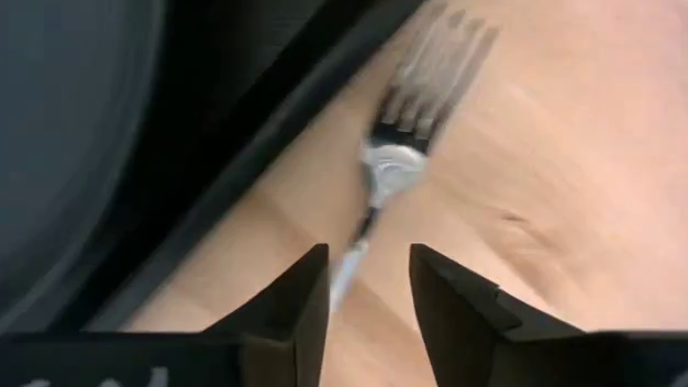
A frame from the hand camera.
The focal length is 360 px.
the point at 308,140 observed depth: 4 inches
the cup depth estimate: not in the image
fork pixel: 400,139
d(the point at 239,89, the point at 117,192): 2 inches
